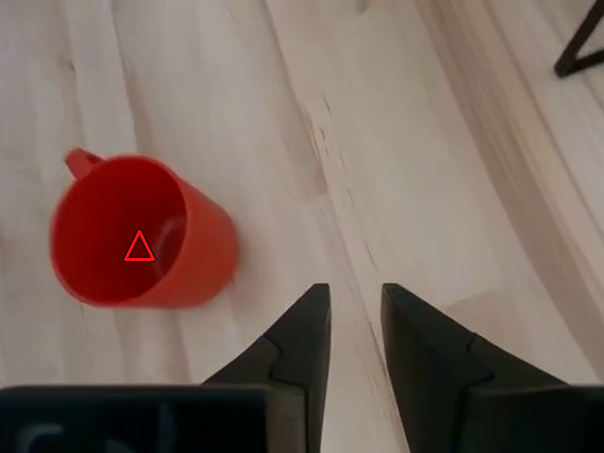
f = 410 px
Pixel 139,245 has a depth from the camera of 29.2 centimetres.
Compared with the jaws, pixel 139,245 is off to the left.
